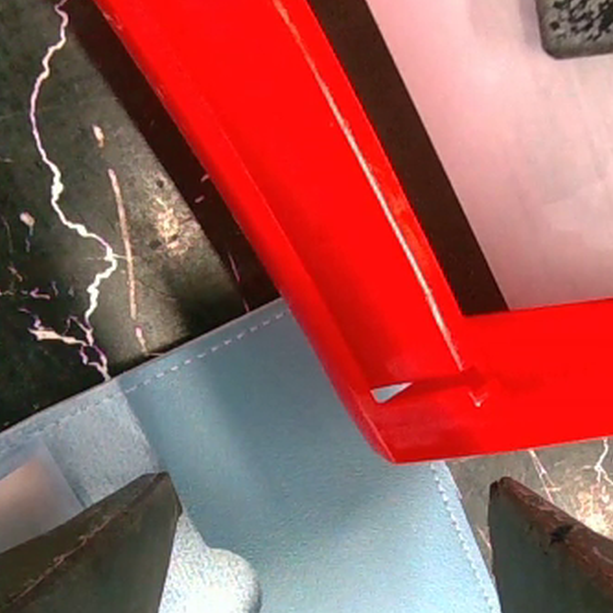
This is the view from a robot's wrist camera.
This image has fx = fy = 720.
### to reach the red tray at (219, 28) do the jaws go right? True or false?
false

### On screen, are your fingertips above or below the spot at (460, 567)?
above

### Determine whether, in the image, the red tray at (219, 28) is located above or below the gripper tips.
above

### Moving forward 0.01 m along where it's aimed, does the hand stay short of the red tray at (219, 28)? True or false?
true

